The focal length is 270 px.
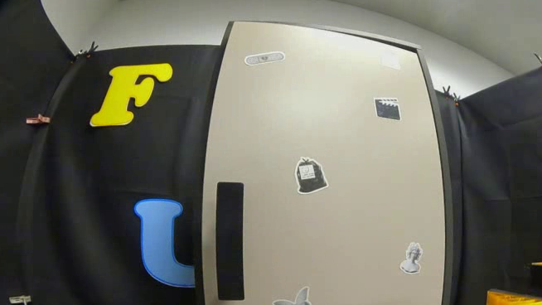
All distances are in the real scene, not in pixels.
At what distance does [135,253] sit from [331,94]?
2.380ft

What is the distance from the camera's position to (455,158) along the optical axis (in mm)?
1108

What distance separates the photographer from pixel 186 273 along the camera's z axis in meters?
0.676

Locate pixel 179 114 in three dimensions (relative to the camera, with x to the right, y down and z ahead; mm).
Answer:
(-321, -161, 891)

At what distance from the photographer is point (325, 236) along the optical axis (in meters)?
0.316

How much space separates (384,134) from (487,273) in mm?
1067

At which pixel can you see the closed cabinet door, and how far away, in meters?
[324, 228], 0.319 meters

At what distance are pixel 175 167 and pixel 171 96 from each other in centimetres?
31.4

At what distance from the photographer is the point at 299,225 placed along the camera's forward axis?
0.321 meters

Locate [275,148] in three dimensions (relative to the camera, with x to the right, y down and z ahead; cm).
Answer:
(0.6, -0.6, 35.7)

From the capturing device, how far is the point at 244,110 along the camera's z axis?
37.8cm

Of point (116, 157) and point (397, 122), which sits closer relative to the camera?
point (397, 122)

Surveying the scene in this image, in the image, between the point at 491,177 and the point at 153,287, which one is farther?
the point at 491,177

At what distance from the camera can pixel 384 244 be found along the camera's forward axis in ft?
1.020

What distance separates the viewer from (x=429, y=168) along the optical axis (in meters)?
0.350

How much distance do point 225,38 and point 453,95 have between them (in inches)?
55.90

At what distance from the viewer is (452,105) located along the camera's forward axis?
1.241m

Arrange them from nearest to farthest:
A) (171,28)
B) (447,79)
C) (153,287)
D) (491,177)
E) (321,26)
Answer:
(321,26) → (153,287) → (491,177) → (171,28) → (447,79)
